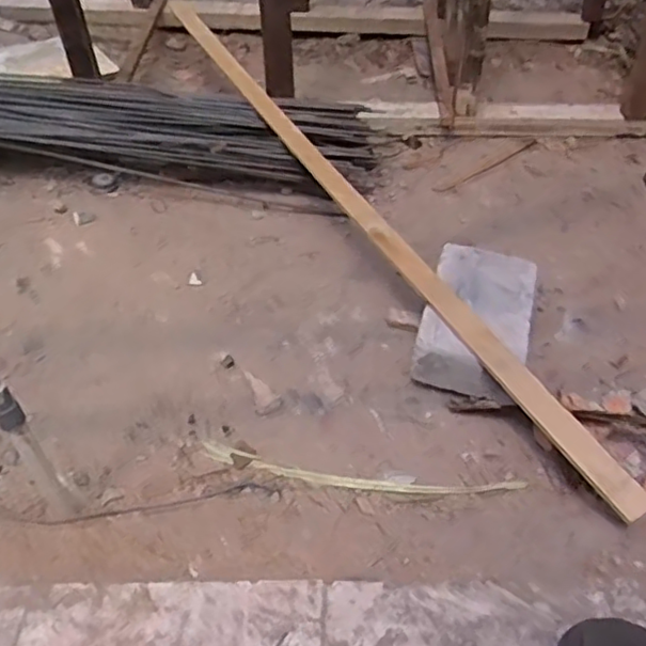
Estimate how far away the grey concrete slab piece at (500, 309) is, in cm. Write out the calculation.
Edge pixels: (494, 251), (460, 394)
True size ≈ 28.8 cm
Size in pixels = √((494 − 460)² + (394 − 251)²) = 147 px
Focal length ≈ 680 px
Distance = focal length × true size ÷ size in pixels = 680 × 28.8 ÷ 147 = 133.2 cm
